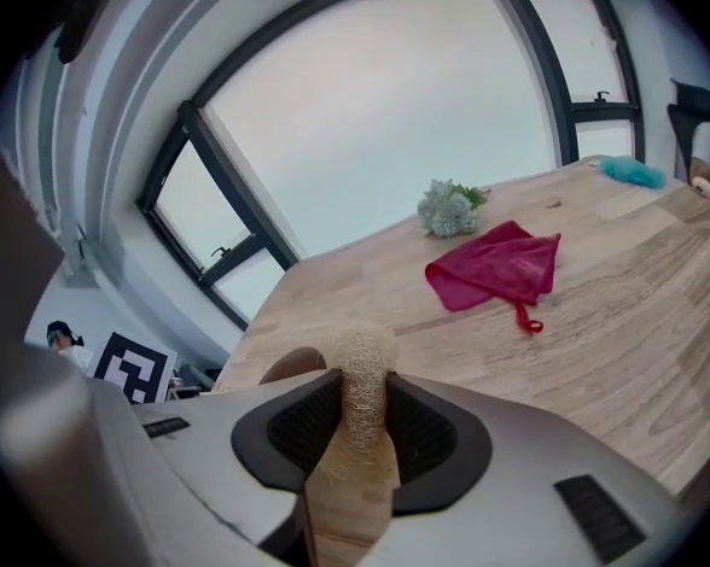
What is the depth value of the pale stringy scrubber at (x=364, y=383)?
3.8 in, roughly.
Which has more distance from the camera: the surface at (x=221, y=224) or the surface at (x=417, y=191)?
The surface at (x=221, y=224) is further away.
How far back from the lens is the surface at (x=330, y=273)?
19.2 in.
